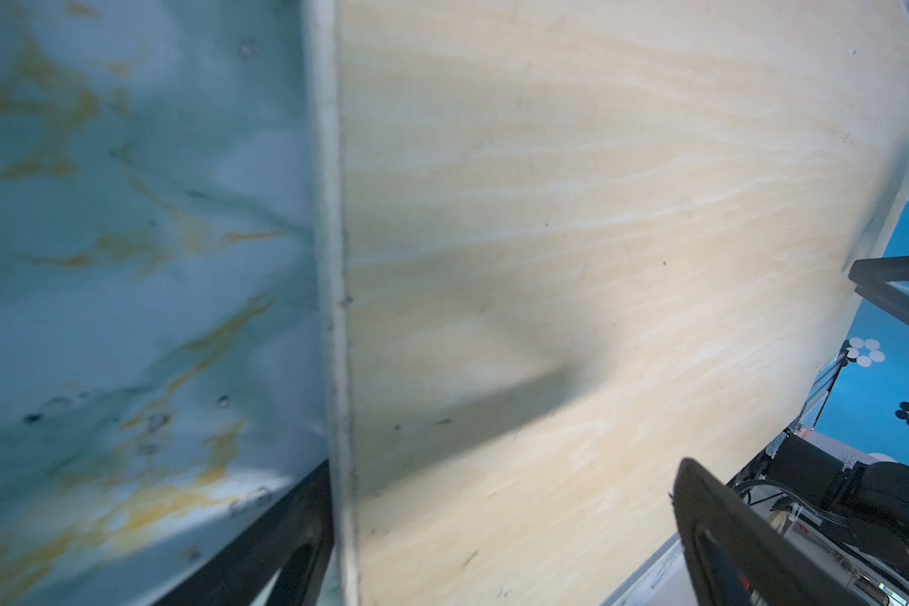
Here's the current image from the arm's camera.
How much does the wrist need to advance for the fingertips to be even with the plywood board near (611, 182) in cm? 2.6
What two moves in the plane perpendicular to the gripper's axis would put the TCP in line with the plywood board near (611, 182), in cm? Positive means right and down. [2.8, -7.1]
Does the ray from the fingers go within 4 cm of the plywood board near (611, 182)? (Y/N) N
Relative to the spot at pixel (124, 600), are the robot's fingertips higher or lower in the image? higher
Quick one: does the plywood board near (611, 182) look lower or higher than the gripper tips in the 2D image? higher
